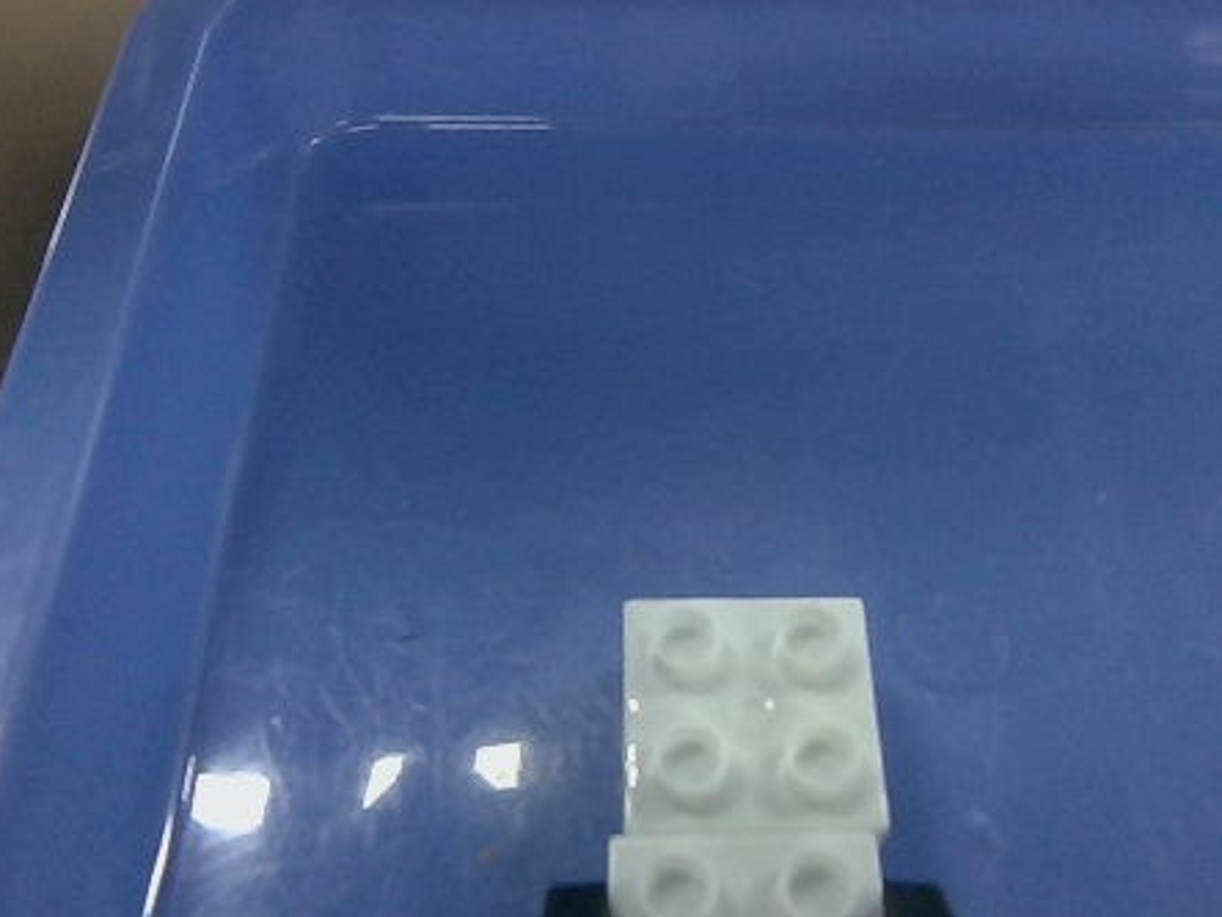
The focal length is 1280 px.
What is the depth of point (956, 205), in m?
0.242
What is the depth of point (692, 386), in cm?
21.7
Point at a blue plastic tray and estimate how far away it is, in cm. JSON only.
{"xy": [1038, 290], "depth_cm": 23.0}
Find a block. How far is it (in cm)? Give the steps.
Position in the image: (749, 698)
Edges: (626, 719), (874, 715)
Span in the image = sqrt((874 - 626)^2 + (719 - 715)^2) = 248 px
Actual span ≈ 3.1 cm
Depth = focal length * actual span / span in the image = 1280 * 3.1 / 248 = 16.0 cm
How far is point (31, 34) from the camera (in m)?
0.267
